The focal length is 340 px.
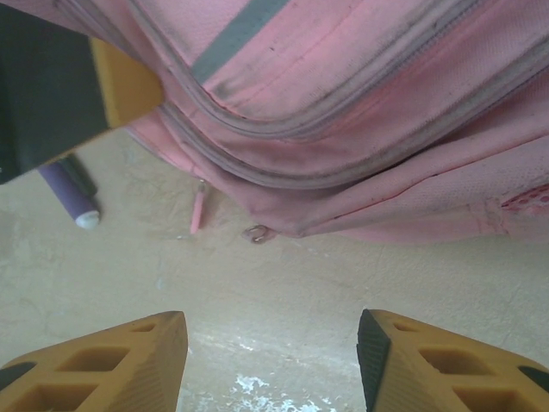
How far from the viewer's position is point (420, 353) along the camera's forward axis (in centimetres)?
7.0

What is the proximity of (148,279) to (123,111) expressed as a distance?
0.432 ft

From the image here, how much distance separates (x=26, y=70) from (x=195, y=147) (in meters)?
0.06

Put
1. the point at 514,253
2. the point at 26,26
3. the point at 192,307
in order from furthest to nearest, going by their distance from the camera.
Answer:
the point at 192,307
the point at 514,253
the point at 26,26

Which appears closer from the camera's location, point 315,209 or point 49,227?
point 315,209

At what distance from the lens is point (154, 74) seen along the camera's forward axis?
13.6 cm

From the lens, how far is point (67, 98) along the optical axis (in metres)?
0.12

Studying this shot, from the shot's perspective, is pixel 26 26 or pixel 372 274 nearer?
pixel 26 26

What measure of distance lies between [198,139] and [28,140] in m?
0.06

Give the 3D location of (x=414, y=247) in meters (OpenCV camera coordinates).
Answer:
(0.068, 0.020, 0.162)

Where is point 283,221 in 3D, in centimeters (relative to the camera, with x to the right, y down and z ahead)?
(0.4, 0.7, 15.0)

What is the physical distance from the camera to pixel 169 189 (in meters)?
0.22

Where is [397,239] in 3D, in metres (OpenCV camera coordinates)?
(0.057, 0.015, 0.156)

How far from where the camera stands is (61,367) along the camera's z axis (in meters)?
0.06

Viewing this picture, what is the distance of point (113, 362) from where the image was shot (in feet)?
0.24

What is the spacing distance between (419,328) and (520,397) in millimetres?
25

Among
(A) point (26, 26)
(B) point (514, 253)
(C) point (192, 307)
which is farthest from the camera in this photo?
(C) point (192, 307)

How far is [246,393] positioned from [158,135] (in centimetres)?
15.1

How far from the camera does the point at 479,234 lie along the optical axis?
14.0cm

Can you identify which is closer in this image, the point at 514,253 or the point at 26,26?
the point at 26,26

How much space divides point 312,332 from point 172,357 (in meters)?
0.11

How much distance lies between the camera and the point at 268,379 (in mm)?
190

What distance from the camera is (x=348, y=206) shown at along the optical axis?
131 mm
